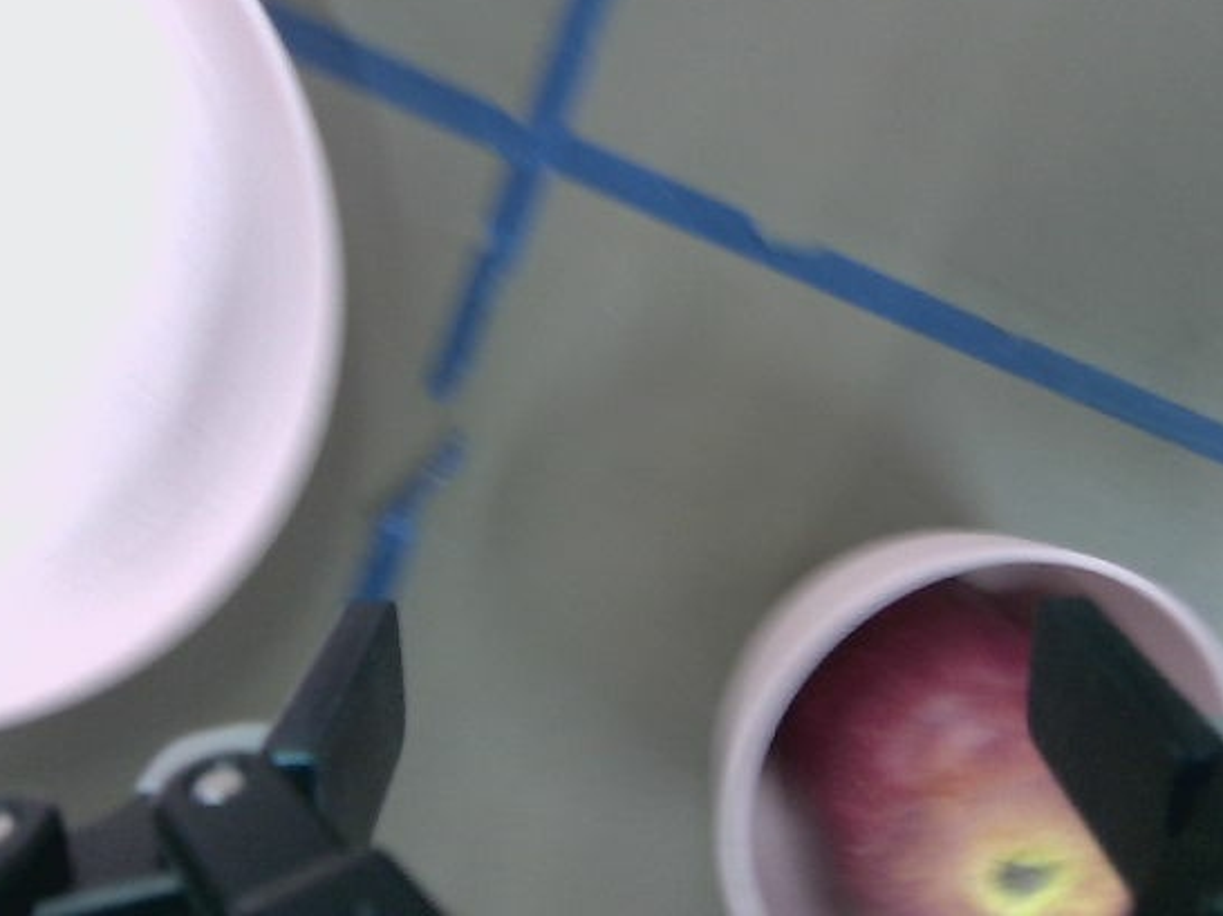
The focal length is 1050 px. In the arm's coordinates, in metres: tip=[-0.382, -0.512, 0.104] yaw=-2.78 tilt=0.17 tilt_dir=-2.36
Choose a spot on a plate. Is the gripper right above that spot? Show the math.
Plate: at (122, 290)
Spot straight below the gripper: (630, 475)
Gap right in the picture ≈ -0.113 m
Gap up in the picture ≈ 0.048 m
Picture right, in the arm's axes = (cos(yaw), sin(yaw)) = (cos(-2.78), sin(-2.78)) = (-0.935, -0.354)
Picture up, in the arm's axes = (-sin(yaw), cos(yaw)) = (0.354, -0.935)
Move = gap right × picture right + gap up × picture up = -0.113 × (-0.935, -0.354) + 0.048 × (0.354, -0.935) = (0.123, -0.005) m
Target = tip + move = (-0.382, -0.512) + (0.123, -0.005) = (-0.259, -0.517) m
Distance to move = √(0.123² + (-0.005)²) = 0.123 m
Lined up (within 0.02 m)? 0.123 ≥ 0.02, so no
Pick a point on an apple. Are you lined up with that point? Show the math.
Apple: at (944, 816)
Spot straight below the gripper: (630, 475)
Gap right in the picture ≈ 0.056 m
Gap up in the picture ≈ -0.060 m
Picture right, in the arm's axes = (cos(yaw), sin(yaw)) = (cos(-2.78), sin(-2.78)) = (-0.935, -0.354)
Picture up, in the arm's axes = (-sin(yaw), cos(yaw)) = (0.354, -0.935)
Move = gap right × picture right + gap up × picture up = 0.056 × (-0.935, -0.354) + (-0.060) × (0.354, -0.935) = (-0.074, 0.036) m
Target = tip + move = (-0.382, -0.512) + (-0.074, 0.036) = (-0.456, -0.476) m
Distance to move = √((-0.074)² + 0.036²) = 0.082 m
Lined up (within 0.02 m)? 0.082 ≥ 0.02, so no
